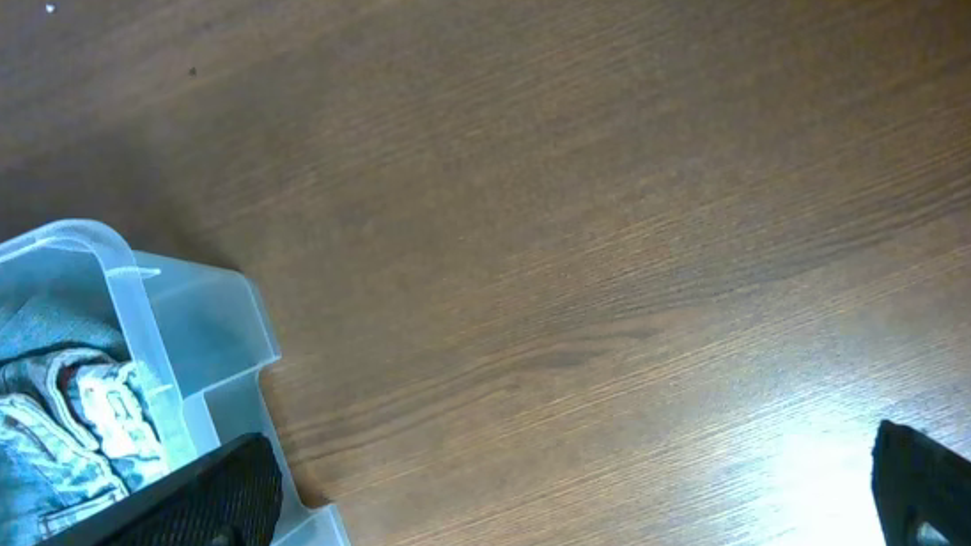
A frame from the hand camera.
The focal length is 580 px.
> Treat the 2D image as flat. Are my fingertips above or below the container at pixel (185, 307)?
In the 2D image, the fingertips are below the container at pixel (185, 307).
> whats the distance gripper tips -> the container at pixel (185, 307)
Looks like 27.1 centimeters.
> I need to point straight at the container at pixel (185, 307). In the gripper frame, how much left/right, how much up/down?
The gripper should go 18.8 centimeters to the left and 7.4 centimeters down.
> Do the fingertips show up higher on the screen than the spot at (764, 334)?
No.
